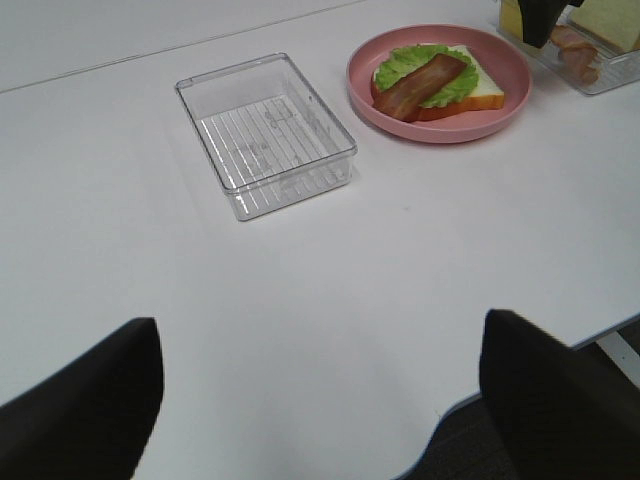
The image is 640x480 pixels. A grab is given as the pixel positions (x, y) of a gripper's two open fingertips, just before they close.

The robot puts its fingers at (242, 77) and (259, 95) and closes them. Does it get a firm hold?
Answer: Yes

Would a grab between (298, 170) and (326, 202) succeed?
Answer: Yes

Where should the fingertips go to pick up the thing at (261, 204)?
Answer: [[279, 105], [319, 85]]

